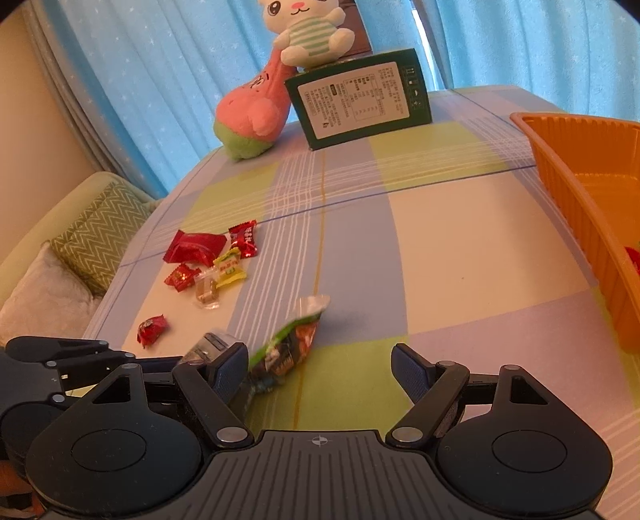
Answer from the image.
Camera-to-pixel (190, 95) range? ~0.82m
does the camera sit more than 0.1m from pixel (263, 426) yes
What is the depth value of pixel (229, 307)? ~0.27m
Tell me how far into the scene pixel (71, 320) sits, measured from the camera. ~0.81m
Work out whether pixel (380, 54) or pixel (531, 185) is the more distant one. pixel (380, 54)
